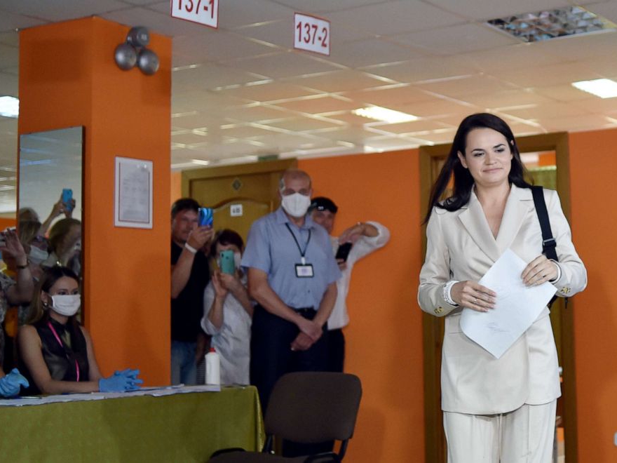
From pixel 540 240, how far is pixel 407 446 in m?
3.65

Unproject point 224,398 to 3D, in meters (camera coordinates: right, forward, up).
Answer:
(-0.39, 4.32, -0.77)

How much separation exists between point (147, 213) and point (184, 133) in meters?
5.36

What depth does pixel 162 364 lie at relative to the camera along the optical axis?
19.7 ft

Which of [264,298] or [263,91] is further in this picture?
[263,91]

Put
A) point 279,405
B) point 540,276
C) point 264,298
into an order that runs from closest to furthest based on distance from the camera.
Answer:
1. point 540,276
2. point 279,405
3. point 264,298

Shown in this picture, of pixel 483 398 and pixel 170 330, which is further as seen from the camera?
pixel 170 330

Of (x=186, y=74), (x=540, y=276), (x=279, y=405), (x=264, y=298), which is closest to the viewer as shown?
(x=540, y=276)

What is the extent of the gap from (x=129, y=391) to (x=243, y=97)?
512 centimetres

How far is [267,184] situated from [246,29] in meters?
1.25

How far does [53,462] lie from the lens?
3.61 m

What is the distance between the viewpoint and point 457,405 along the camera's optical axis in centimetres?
261

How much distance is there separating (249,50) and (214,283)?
1.93 meters

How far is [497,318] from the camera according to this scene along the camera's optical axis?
2560 mm

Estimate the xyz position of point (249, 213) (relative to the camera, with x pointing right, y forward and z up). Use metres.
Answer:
(-0.46, 7.31, 0.14)

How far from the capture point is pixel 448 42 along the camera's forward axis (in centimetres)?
682

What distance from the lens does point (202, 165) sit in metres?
14.3

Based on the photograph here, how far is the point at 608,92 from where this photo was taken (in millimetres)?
8971

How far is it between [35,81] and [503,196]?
4.13 metres

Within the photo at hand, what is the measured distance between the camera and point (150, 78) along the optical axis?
6.06m

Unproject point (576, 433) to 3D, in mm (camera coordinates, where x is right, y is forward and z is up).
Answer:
(1577, 5437, -1185)

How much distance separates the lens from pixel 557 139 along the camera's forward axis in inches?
219

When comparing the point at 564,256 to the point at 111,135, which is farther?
the point at 111,135
